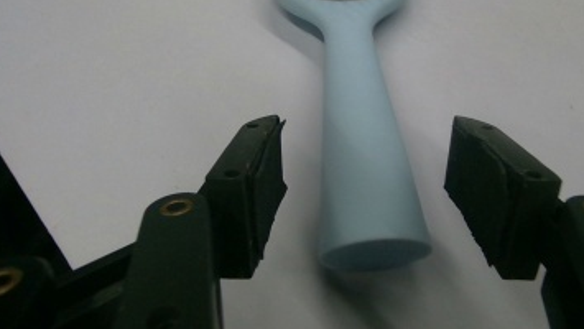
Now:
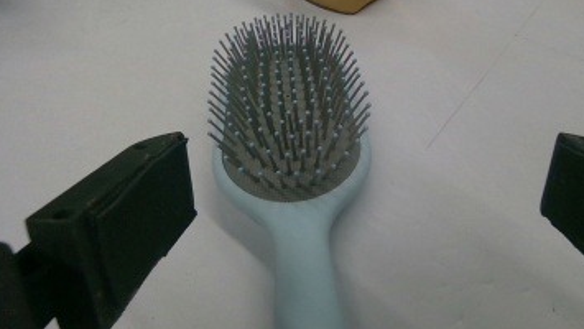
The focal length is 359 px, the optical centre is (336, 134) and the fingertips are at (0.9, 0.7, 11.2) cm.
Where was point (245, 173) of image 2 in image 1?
out of view
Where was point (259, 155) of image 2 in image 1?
out of view
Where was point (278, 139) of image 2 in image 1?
out of view
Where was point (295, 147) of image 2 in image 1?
out of view
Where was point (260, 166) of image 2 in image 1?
out of view
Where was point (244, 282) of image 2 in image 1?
[294, 71]
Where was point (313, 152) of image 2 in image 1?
out of view
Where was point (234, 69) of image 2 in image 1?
out of view
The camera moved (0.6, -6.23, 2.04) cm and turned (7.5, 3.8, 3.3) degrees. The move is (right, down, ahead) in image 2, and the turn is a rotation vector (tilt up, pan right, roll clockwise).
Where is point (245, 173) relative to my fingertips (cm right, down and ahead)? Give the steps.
Match in image 1: out of view, so can't triangulate
Depth ≈ 14.1 cm
Right of the camera = (x - centre x) * depth / focal length = (245 - 336) * 14.1 / 359 = -3.6 cm
Down from the camera = (y - centre y) * depth / focal length = (173 - 134) * 14.1 / 359 = 1.5 cm
Offset = (right, down, depth) - fingertips = (-3.6, 1.5, 14.1) - (0.9, 0.7, 11.2) = (-4.5, 0.8, 2.9) cm
Is that point where the fingertips would close? no
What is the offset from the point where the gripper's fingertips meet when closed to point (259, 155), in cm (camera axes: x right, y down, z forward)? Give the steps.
Match in image 1: out of view, so can't triangulate
Depth ≈ 14.0 cm
Right of the camera = (x - centre x) * depth / focal length = (259 - 336) * 14.0 / 359 = -3.0 cm
Down from the camera = (y - centre y) * depth / focal length = (155 - 134) * 14.0 / 359 = 0.8 cm
Offset = (right, down, depth) - fingertips = (-3.0, 0.8, 14.0) - (0.9, 0.7, 11.2) = (-3.9, 0.1, 2.8) cm
Is that point where the fingertips would close? no
